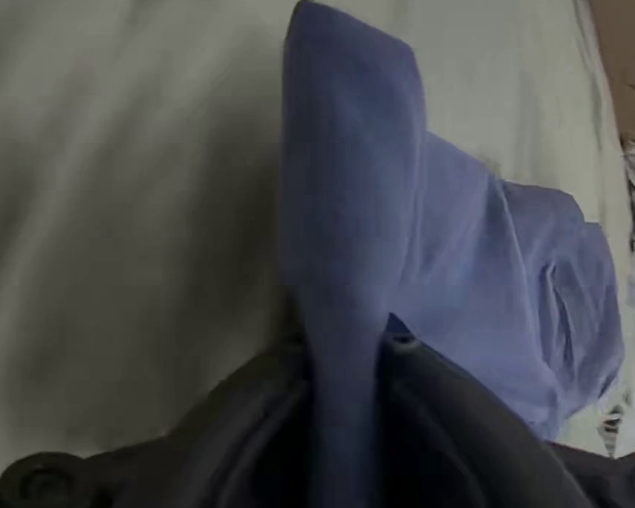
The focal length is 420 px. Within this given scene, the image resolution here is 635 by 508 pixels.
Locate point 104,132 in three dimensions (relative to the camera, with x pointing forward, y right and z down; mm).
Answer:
(97, -55, -28)

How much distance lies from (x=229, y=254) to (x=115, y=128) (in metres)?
0.048

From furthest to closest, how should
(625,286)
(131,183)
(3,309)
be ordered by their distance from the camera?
(625,286) → (131,183) → (3,309)

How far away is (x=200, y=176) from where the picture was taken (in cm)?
11.7

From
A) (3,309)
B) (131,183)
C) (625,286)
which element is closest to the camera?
(3,309)

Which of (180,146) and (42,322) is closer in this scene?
(42,322)

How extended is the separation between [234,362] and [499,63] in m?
0.290

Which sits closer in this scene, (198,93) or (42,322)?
(42,322)

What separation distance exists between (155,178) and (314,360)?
62 mm

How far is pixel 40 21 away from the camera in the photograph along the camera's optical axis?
8.2cm

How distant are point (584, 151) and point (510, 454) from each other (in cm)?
55.0

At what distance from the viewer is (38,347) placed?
0.087 metres

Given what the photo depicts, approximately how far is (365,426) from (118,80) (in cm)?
10.5

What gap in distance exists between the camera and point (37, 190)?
86 millimetres

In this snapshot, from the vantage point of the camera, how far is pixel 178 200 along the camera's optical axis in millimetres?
113

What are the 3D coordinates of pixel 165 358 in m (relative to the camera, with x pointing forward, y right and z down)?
(0.110, -0.041, 0.030)

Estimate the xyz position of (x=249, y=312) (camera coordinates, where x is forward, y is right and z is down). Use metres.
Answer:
(0.128, -0.021, 0.018)

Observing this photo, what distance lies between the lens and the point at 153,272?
0.108 m

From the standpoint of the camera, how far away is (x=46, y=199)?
8.8 centimetres

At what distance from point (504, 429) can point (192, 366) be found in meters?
0.082

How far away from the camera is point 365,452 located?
0.299 feet

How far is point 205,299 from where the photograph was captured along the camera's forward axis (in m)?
0.119

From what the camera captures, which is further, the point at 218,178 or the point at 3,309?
the point at 218,178
